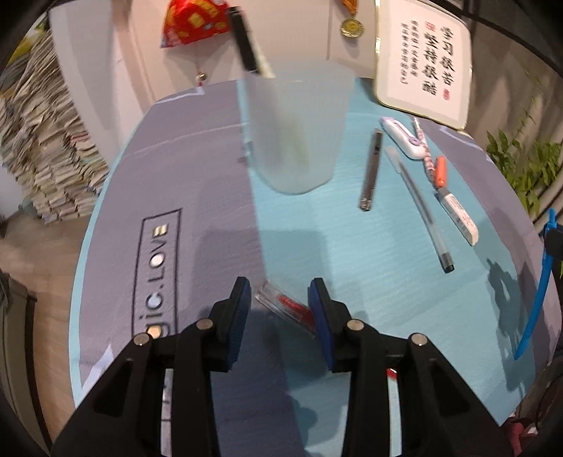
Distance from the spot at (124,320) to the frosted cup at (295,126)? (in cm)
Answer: 17.7 centimetres
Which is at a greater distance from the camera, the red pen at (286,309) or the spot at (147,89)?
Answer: the spot at (147,89)
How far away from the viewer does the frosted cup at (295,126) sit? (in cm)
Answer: 12.1 centimetres
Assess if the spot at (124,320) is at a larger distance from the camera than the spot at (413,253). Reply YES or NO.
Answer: NO
